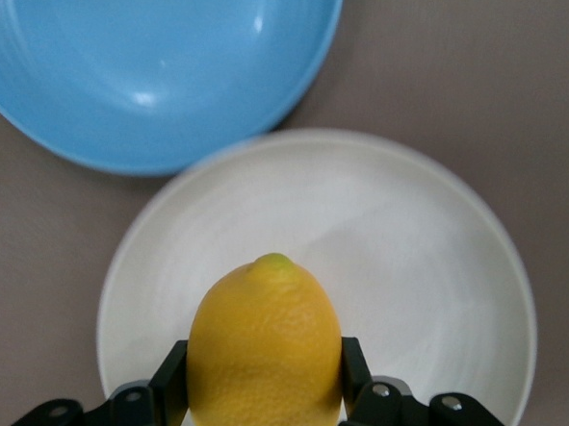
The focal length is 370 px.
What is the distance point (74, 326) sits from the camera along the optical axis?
0.227 meters

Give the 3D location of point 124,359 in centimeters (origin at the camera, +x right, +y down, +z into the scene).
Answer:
(-8.6, 7.9, 20.0)

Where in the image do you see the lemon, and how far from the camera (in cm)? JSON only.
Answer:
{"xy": [262, 352], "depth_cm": 11.8}

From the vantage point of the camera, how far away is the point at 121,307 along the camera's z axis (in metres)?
0.197

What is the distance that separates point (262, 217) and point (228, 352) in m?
0.094

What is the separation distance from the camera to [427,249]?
195 millimetres

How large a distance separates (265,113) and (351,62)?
0.187 feet

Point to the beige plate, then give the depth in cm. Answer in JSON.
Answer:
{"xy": [414, 247], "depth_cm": 19.6}

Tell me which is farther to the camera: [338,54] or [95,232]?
[95,232]

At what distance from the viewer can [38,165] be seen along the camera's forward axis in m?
0.216

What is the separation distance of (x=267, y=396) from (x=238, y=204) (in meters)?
0.107

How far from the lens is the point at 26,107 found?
18.8 centimetres

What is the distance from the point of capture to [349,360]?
0.134m

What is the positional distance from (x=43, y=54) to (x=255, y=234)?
145mm

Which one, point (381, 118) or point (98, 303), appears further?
point (98, 303)

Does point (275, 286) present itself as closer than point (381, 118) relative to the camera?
Yes

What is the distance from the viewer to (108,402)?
116 mm

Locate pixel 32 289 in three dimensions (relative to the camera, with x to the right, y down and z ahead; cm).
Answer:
(-15.2, 4.7, 22.5)

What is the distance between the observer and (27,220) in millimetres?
220
